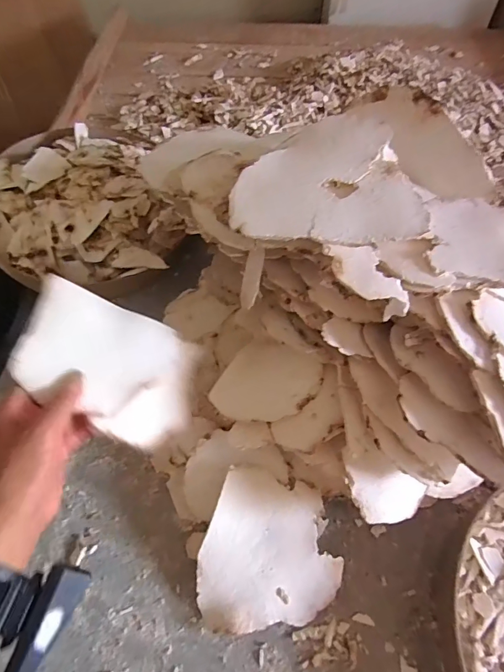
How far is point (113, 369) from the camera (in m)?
0.361
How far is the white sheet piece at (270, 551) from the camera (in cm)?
38.5
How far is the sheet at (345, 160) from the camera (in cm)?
34.0
